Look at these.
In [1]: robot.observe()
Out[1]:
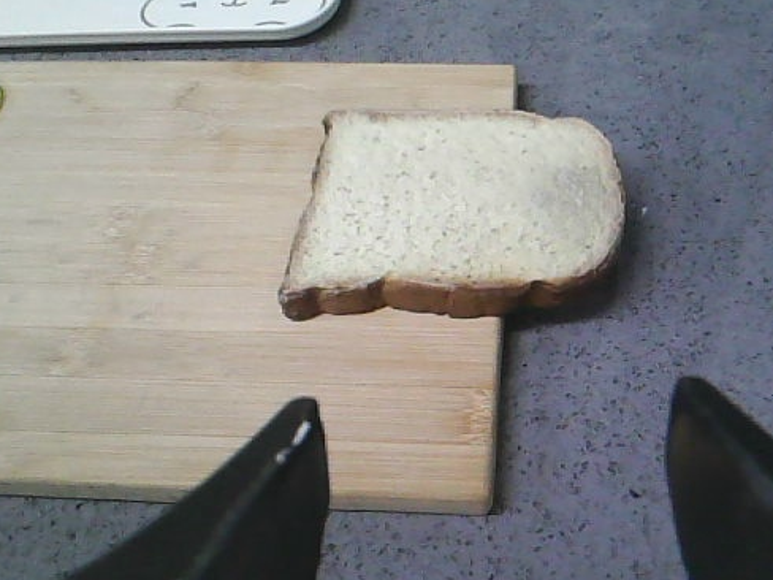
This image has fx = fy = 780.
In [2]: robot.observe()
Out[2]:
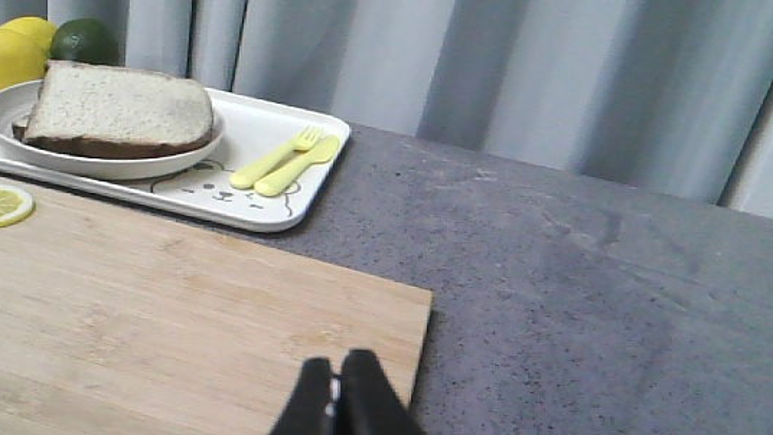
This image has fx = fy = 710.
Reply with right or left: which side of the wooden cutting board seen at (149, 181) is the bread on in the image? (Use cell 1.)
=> Right
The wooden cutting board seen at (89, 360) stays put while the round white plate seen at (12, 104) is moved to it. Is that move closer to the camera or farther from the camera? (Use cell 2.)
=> Closer
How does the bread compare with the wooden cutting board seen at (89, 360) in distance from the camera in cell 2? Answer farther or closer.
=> Farther
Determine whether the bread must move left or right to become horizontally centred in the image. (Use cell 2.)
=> Right
